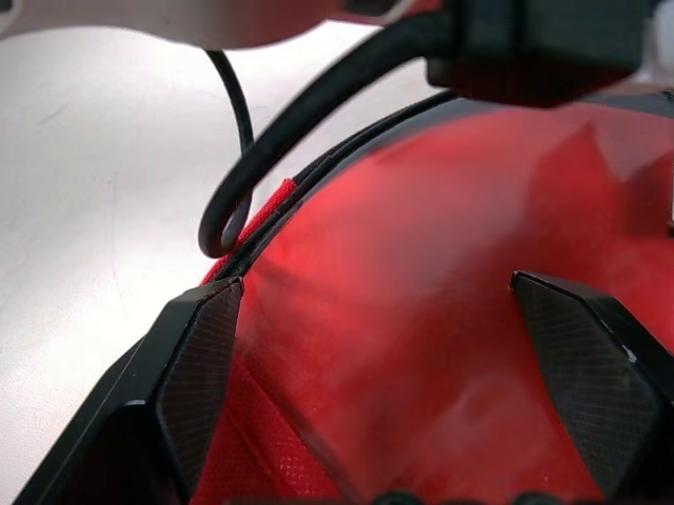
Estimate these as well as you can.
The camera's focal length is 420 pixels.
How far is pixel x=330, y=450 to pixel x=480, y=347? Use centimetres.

4.2 cm

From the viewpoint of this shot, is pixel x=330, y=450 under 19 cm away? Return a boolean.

true

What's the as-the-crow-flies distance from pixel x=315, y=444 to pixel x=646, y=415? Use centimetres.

6.2 cm

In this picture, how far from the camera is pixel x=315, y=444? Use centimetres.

9.2 cm

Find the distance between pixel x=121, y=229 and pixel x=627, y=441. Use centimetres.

16.4 cm

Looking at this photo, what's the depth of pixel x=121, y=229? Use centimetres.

15.9 cm

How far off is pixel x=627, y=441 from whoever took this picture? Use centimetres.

6.5 cm

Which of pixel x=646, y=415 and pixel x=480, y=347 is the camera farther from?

pixel x=480, y=347

